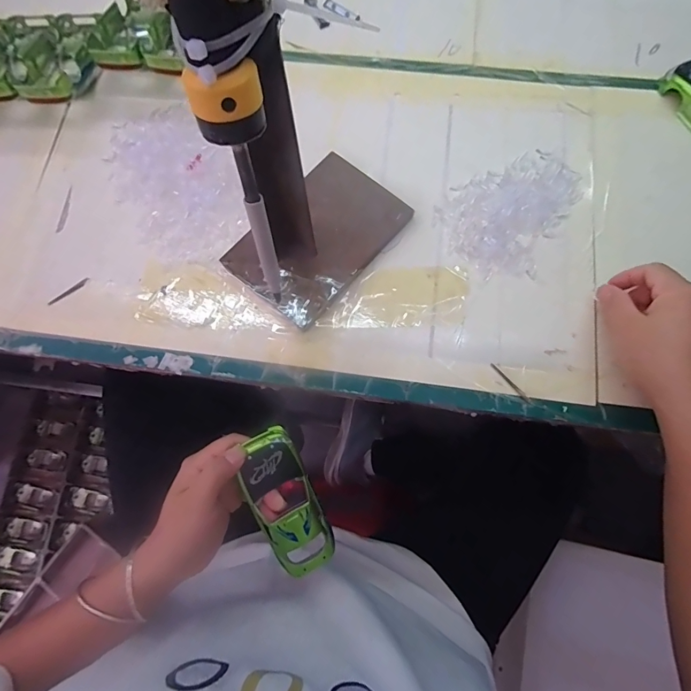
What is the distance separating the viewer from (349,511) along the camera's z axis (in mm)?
776

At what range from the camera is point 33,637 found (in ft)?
0.963

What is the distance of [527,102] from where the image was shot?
40.2 centimetres

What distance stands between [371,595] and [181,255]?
0.370 m

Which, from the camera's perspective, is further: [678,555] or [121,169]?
[121,169]

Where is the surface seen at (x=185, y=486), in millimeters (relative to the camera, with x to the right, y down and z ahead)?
(-116, 103, 295)

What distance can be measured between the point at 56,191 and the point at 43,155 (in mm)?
44

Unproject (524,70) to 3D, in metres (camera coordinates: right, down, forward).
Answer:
(0.184, -0.281, 0.414)

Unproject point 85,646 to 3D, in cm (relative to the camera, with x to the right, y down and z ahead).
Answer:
(-18.7, 21.7, 29.2)

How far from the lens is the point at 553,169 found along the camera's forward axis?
380 mm

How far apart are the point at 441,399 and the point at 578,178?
0.246 m

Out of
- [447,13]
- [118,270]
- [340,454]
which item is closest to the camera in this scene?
[118,270]

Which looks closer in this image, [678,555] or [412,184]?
[678,555]

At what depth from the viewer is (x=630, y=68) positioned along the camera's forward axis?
0.408 meters

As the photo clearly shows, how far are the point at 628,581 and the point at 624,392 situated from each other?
0.334 meters

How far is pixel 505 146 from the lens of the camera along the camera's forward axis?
390mm

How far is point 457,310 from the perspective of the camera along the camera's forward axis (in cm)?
34.9

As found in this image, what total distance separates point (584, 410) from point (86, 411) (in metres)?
1.162

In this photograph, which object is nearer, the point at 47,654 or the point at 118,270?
the point at 47,654

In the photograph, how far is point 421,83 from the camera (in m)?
0.413

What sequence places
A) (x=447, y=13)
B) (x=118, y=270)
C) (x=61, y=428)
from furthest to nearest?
(x=61, y=428) > (x=447, y=13) > (x=118, y=270)

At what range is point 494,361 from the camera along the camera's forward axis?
33.8 centimetres

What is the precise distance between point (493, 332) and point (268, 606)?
0.308 metres
